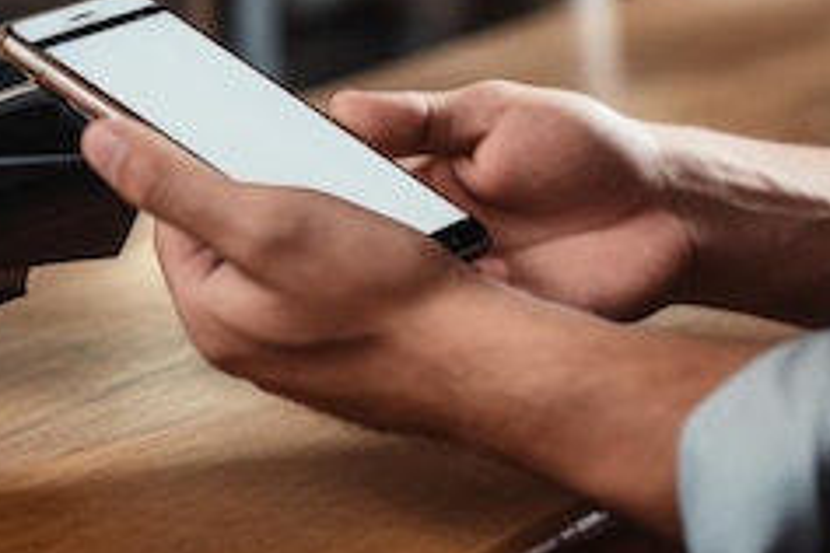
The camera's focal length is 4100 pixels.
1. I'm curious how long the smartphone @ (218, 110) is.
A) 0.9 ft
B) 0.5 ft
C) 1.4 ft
B
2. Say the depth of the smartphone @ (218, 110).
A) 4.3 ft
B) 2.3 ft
A
